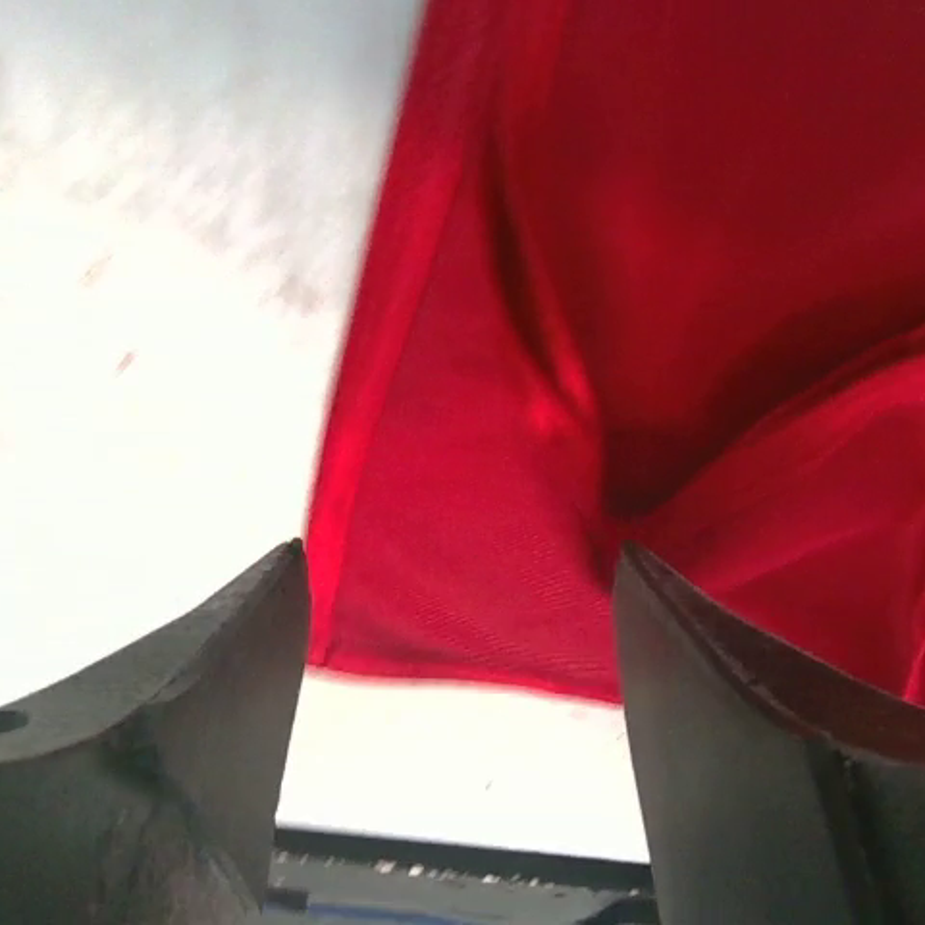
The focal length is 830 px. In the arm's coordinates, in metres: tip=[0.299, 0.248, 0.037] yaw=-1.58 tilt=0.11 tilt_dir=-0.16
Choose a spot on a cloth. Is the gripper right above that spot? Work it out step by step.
Cloth: at (818, 322)
Where the gripper would land: (459, 454)
Offset right in the picture ≈ 0.064 m
Offset up in the picture ≈ 0.032 m
Picture right, in the arm's axes = (cos(yaw), sin(yaw)) = (cos(-1.58), sin(-1.58)) = (-0.009, -1.000)
Picture up, in the arm's axes = (-sin(yaw), cos(yaw)) = (1.000, -0.009)
Move = offset right · picture right + offset up · picture up = 0.064 · (-0.009, -1.000) + 0.032 · (1.000, -0.009) = (0.031, -0.064) m
Goal = tip + move = (0.299, 0.248) + (0.031, -0.064) = (0.330, 0.184) m
Length of the move = √(0.031² + (-0.064)²) = 0.071 m
Lined up (within 0.02 m)? 0.071 ≥ 0.02, so no
